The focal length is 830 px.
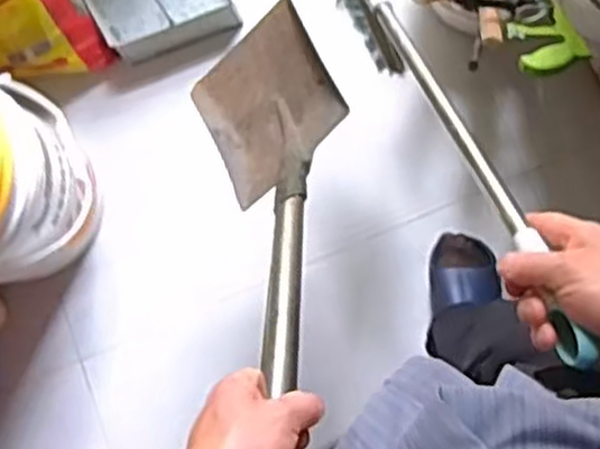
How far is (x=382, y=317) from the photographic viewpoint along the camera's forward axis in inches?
54.98

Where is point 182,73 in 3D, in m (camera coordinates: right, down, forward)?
(-0.201, -0.276, 1.520)

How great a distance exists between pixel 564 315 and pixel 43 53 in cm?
113.2

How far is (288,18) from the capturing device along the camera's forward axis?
3.302 ft

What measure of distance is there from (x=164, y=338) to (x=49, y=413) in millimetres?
207

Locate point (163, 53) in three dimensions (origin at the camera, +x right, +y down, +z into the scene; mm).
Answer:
(-234, -310, 1507)

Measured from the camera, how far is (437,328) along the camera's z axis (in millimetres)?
1303

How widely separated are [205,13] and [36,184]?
451 mm

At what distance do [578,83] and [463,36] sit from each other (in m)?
0.220

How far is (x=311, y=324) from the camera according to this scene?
1.407 m

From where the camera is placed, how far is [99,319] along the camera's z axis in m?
1.522

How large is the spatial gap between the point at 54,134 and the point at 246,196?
1.549ft

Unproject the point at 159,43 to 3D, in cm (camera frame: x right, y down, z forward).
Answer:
(-23.9, -32.7, 150.3)

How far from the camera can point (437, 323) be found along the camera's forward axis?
1.309 metres

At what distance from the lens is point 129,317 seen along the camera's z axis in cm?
153.9

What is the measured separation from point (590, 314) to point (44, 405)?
1191 mm

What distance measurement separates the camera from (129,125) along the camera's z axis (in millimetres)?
1527

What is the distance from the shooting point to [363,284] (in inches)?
55.84
